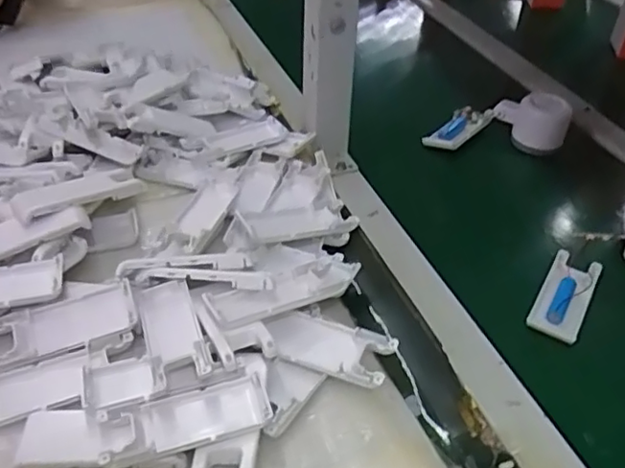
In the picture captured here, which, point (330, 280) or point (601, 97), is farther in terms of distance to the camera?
point (601, 97)

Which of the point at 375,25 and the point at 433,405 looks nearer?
the point at 433,405

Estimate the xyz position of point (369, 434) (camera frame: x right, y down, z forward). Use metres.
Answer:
(0.038, 0.132, 0.401)

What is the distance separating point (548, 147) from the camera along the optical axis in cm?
69.5

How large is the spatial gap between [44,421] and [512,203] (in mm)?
586

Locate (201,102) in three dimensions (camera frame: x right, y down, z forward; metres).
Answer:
(-0.123, -0.147, 0.686)

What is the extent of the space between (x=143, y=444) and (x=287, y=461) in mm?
89

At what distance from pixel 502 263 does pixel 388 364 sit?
0.418m

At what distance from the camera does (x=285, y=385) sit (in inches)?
16.89

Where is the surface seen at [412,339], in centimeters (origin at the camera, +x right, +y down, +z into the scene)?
(7.7, 8.1, 46.7)

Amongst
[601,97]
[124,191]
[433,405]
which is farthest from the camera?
[601,97]

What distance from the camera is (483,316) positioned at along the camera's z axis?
0.819 meters

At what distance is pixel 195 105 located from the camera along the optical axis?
0.685 m

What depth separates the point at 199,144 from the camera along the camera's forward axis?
0.625 m

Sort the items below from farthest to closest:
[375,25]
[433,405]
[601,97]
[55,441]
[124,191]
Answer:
[375,25], [601,97], [124,191], [433,405], [55,441]

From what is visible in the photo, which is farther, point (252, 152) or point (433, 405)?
point (252, 152)

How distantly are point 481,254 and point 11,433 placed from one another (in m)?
0.587

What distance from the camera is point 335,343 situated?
17.31 inches

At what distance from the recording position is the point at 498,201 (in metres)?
0.767

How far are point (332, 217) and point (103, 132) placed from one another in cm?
25.1

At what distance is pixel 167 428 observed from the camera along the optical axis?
0.393m

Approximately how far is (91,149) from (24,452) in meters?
0.309

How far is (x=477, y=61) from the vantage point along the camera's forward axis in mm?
933
